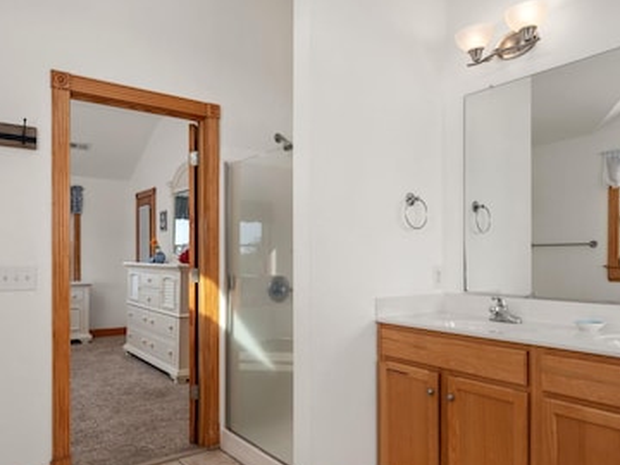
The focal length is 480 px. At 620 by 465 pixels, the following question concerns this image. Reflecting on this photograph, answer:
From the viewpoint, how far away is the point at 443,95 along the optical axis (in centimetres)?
273

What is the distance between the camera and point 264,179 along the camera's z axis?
109 inches

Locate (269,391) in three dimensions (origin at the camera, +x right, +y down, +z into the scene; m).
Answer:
(-0.23, 0.90, 2.67)

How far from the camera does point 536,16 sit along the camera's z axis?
2.29m

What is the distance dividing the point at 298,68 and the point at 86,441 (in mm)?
2597

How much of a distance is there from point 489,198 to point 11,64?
8.08 feet

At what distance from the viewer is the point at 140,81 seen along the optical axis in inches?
105

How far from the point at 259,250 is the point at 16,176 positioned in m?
1.29

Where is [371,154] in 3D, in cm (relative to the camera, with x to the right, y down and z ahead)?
(29, -38, 237)

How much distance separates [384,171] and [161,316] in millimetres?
3144

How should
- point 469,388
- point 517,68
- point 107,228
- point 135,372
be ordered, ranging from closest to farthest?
point 469,388 < point 517,68 < point 135,372 < point 107,228

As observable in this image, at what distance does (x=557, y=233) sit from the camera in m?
2.26

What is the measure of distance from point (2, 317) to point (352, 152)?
1830 mm

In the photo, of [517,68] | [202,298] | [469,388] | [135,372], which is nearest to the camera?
[469,388]

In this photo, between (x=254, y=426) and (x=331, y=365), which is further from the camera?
(x=254, y=426)

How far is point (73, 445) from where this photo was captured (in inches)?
114

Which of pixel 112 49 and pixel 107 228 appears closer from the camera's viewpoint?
pixel 112 49

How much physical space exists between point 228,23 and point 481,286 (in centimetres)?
218

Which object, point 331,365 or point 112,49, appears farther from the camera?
point 112,49

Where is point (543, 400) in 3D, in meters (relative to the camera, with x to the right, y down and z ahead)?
(0.82, 0.60, 1.73)

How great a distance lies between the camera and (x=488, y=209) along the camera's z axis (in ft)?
8.38

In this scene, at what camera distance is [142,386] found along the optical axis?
13.7ft

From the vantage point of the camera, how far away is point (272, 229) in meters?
2.72
